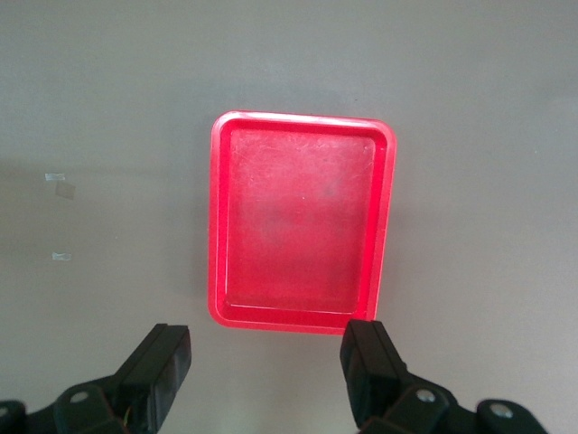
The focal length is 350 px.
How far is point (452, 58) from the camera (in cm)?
49.8
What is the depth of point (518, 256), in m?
0.552
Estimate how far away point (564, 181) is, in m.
0.527
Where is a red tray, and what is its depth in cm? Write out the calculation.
Pixel: (302, 183)
Edges: (290, 330), (305, 116)
Size in pixels = sqrt((305 - 290)^2 + (330 - 116)^2) = 215 px
Physical size ≈ 33.0 cm
Distance = focal length * physical size / size in pixels = 350 * 33.0 / 215 = 53.7 cm
